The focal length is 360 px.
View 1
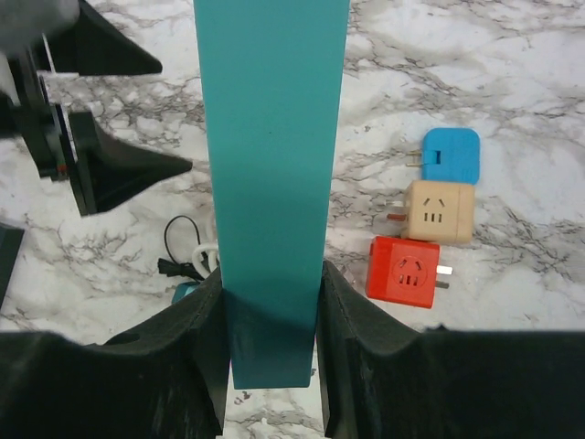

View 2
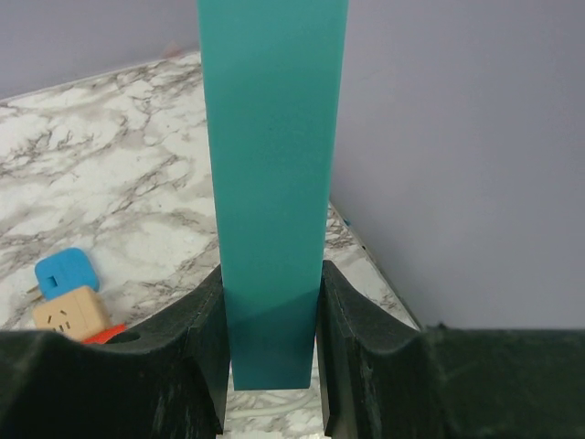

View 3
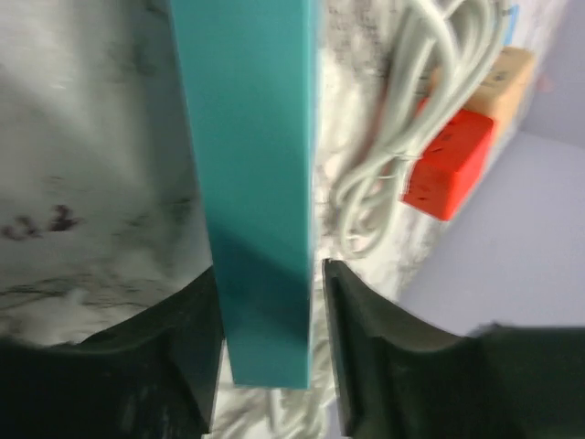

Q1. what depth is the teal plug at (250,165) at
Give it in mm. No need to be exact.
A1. Roughly 94 millimetres.

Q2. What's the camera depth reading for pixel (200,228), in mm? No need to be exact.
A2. Roughly 164 millimetres.

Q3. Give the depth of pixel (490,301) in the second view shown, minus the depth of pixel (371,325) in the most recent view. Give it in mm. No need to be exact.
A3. 347 millimetres.

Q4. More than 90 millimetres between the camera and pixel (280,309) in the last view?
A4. Yes.

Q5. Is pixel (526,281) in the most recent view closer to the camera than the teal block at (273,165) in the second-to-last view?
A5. No.

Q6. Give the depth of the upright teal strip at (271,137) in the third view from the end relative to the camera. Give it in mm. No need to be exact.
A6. Roughly 86 millimetres.

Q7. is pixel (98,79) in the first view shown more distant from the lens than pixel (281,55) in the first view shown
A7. Yes.

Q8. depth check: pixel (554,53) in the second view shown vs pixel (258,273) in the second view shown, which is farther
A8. Pixel (554,53) in the second view shown.

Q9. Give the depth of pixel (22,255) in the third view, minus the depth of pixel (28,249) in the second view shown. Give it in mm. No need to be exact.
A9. -331 millimetres.

